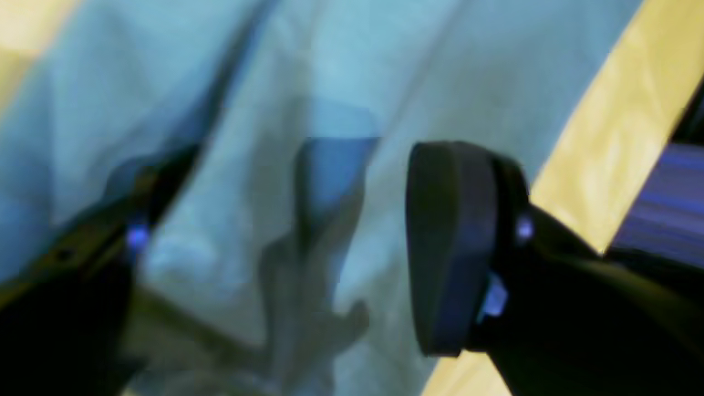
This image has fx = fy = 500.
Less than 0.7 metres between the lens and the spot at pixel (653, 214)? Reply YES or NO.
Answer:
YES
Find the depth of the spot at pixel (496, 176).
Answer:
9.0 centimetres
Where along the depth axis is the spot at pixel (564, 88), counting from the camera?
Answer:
19.8 centimetres
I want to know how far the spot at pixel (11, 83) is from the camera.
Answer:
9.1 centimetres
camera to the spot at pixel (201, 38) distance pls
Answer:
11.2 centimetres
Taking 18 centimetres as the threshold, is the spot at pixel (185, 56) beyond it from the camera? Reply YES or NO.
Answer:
NO
